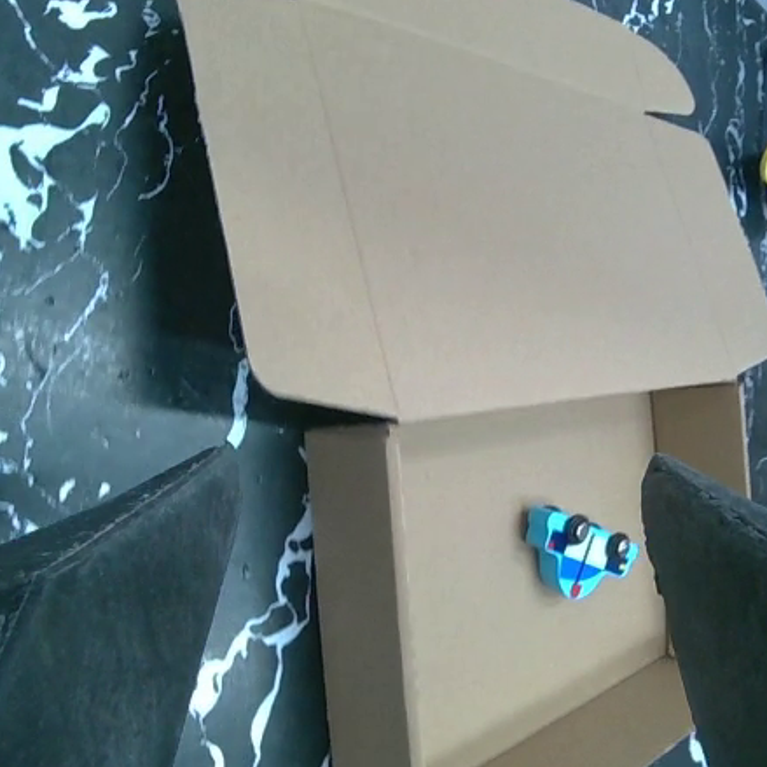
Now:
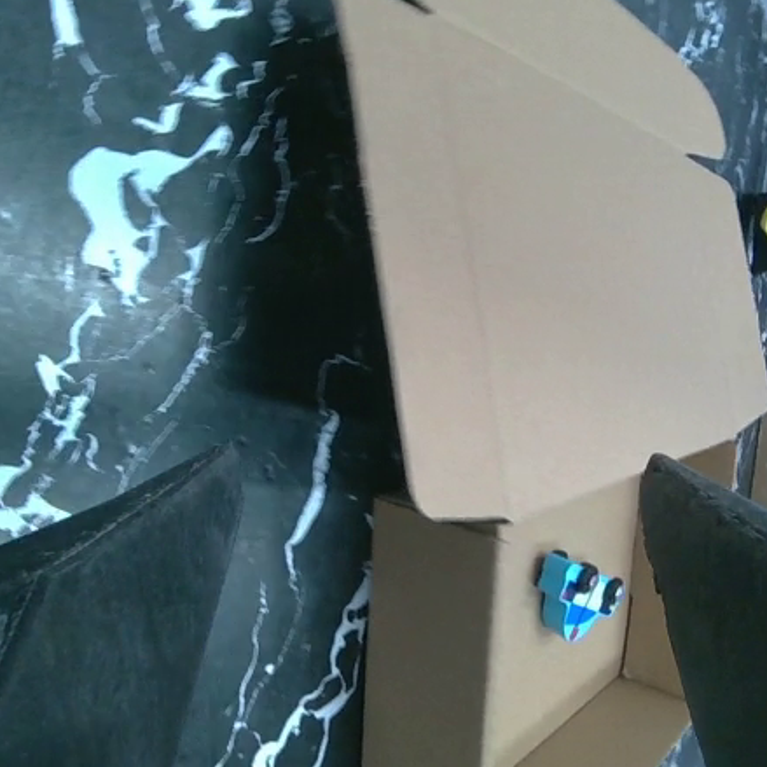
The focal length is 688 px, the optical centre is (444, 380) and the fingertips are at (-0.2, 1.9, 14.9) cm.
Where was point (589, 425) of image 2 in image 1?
[510, 346]
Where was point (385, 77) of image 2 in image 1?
[227, 40]
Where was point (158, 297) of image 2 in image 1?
[54, 243]
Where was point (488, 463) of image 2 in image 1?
[368, 365]
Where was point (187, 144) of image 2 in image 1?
[70, 119]
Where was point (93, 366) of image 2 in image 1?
out of view
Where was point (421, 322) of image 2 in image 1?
[272, 232]
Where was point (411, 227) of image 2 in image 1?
[260, 157]
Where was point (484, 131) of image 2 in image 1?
[360, 88]
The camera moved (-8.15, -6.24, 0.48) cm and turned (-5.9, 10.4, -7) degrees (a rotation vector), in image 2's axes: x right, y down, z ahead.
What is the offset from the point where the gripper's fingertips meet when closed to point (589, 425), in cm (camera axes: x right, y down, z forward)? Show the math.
Match in image 1: (510, 346)
Lens distortion: small
With the camera's turn undone = (510, 346) rotated by (5.9, -10.4, 7) degrees = (393, 275)
Disparity in x = 393 - 589 = -196 px
Pixels from centre = 393 - 444 = -51 px
Depth = (focal length × move right - pixels from centre × move ahead) / disparity = (688 × (-8.15) - (-51) × 0.48) / (-196) = (-5607.2 - (-24.48)) / (-196) = -5582.72 / (-196) = 28.5 cm
Right of the camera = (x - centre x) × depth / focal length = (589 - 444) × 28.5 / 688 = 6.0 cm
Down from the camera = (y - centre y) × depth / focal length = (425 - 380) × 28.5 / 688 = 1.9 cm
From the fingertips = (right, down, depth) - fingertips = (6.0, 1.9, 28.5) - (-0.2, 1.9, 14.9) = (6.2, 0.0, 13.6) cm
Between the fingers? no
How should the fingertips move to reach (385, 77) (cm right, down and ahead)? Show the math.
Match in image 1: (227, 40)
Lens distortion: small
With the camera's turn undone = (227, 40) rotated by (5.9, -10.4, 7) degrees = (116, -120)
Disparity in x = 116 - 385 = -269 px
Pixels from centre = 116 - 444 = -328 px
Depth = (focal length × move right - pixels from centre × move ahead) / disparity = (688 × (-8.15) - (-328) × 0.48) / (-269) = (-5607.2 - (-157.44)) / (-269) = -5449.76 / (-269) = 20.3 cm
Right of the camera = (x - centre x) × depth / focal length = (385 - 444) × 20.3 / 688 = -1.7 cm
Down from the camera = (y - centre y) × depth / focal length = (77 - 380) × 20.3 / 688 = -8.9 cm
From the fingertips = (right, down, depth) - fingertips = (-1.7, -8.9, 20.3) - (-0.2, 1.9, 14.9) = (-1.5, -10.8, 5.4) cm
Between the fingers? no
